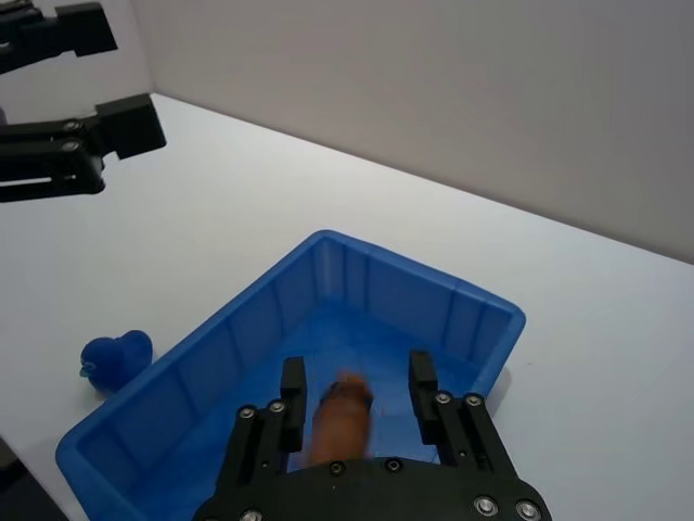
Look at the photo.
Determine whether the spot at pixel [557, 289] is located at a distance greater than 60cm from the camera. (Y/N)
N

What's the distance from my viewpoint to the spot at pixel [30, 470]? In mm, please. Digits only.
294

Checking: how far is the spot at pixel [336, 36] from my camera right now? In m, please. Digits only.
0.538

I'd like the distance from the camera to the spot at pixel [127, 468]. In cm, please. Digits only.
25.9

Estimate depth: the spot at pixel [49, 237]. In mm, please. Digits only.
484

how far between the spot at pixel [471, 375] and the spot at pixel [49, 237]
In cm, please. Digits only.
47.7

